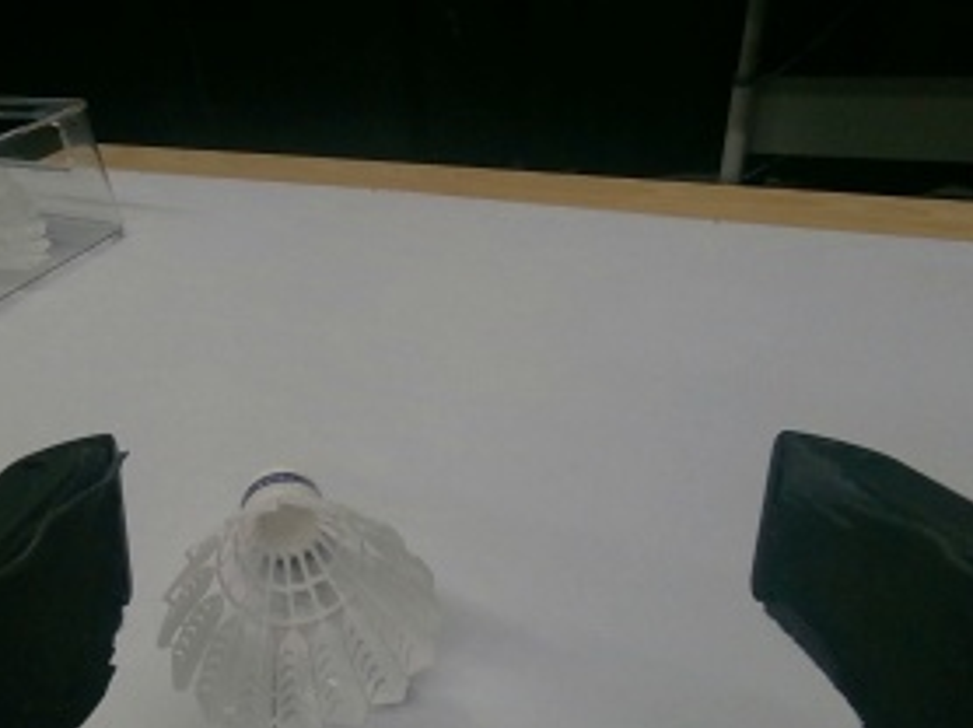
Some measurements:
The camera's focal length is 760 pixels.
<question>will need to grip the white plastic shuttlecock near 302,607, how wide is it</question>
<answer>63 mm</answer>
